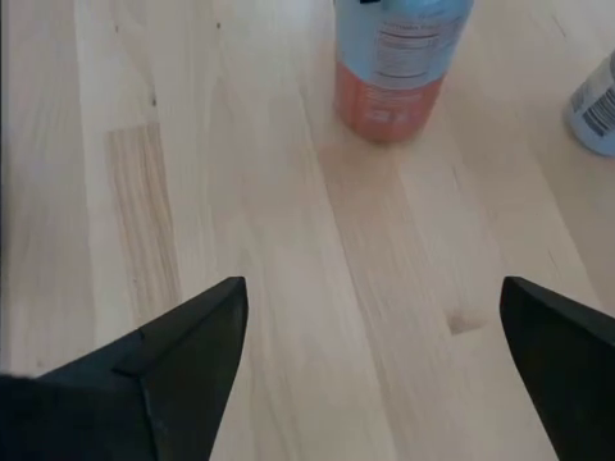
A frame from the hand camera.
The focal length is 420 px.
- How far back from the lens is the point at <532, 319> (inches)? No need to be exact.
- 4 in
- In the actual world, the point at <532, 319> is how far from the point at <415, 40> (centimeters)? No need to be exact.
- 14 cm
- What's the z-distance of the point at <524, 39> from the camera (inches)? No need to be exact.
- 12 in
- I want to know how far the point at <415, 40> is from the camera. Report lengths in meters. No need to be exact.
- 0.18 m
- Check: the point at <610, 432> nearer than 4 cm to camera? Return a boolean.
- false
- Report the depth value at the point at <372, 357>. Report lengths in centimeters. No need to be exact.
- 22 cm
